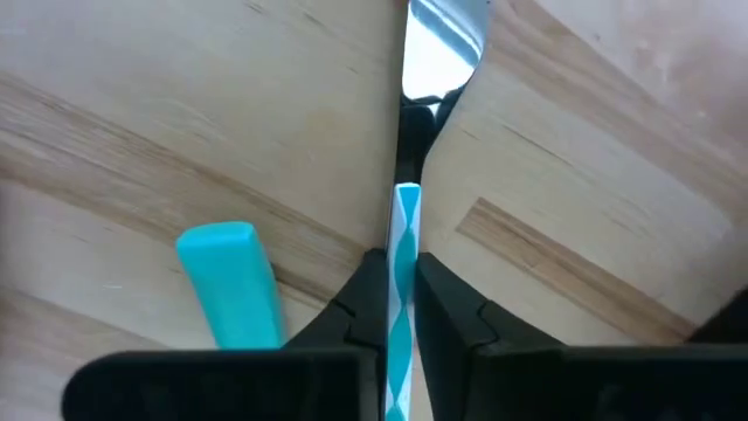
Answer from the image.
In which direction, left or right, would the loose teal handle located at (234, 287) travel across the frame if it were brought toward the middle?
right
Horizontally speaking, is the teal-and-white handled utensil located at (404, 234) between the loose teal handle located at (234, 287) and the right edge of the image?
yes
